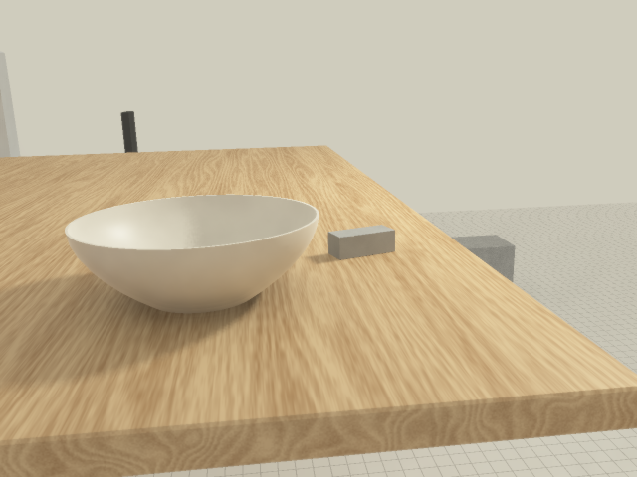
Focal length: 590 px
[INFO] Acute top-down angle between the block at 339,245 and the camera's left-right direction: 24°
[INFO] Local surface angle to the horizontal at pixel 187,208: 71°
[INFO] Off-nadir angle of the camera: 75°
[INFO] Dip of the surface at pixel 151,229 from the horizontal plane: 56°
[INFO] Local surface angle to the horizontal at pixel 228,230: 51°
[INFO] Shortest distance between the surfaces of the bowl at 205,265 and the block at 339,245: 6.4cm
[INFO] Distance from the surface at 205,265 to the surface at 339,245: 22.8cm
